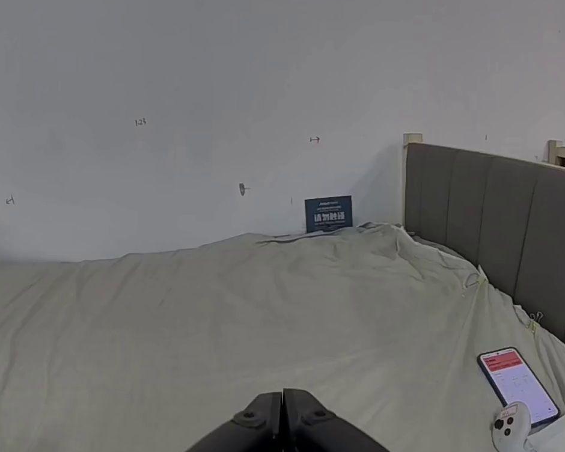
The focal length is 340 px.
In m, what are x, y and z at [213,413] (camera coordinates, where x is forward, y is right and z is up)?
(0.439, -0.102, -0.271)

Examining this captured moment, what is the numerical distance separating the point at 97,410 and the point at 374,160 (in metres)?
1.14

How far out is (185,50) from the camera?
41.56 inches

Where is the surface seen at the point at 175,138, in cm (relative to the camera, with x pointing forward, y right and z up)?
(113.6, -37.4, 30.8)

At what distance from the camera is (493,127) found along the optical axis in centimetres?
122.4

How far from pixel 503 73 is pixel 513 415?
1384 millimetres

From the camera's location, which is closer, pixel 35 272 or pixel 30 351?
pixel 30 351

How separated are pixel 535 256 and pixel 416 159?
1.960 ft

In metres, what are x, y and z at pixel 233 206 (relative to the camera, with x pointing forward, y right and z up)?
(1.221, -0.176, 0.071)

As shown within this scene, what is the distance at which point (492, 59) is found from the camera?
1142mm

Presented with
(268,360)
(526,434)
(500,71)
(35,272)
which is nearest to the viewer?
(526,434)

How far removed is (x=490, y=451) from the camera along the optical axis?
0.32 m

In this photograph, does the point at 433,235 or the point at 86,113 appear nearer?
the point at 433,235

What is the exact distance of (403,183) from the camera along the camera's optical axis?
1180 millimetres

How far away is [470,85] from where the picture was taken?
46.04 inches

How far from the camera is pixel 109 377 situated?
51.3 centimetres

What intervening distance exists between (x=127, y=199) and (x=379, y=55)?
105.5 centimetres

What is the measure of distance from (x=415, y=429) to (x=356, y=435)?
0.40 metres

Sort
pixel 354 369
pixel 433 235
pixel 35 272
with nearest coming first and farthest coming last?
pixel 354 369
pixel 433 235
pixel 35 272

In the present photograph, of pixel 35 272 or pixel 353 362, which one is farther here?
pixel 35 272

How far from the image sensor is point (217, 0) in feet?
3.33

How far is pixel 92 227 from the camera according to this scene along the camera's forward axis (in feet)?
3.88

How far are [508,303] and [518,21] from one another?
1.33 meters
